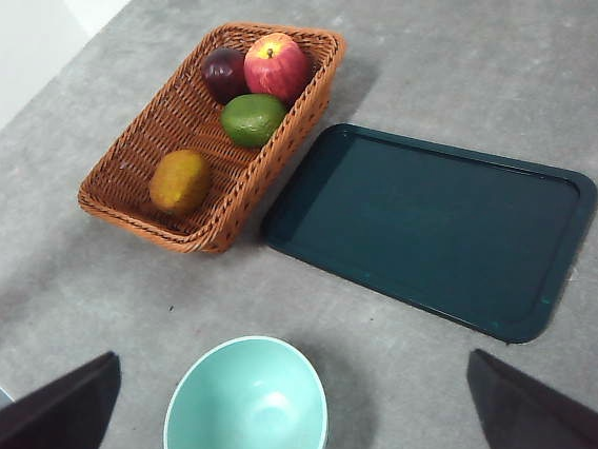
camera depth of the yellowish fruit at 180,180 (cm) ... 47.7
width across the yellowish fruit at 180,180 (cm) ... 5.7
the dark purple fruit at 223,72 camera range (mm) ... 526
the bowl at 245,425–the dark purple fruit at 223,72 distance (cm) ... 36.9
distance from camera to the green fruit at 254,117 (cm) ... 48.4
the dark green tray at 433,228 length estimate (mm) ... 268
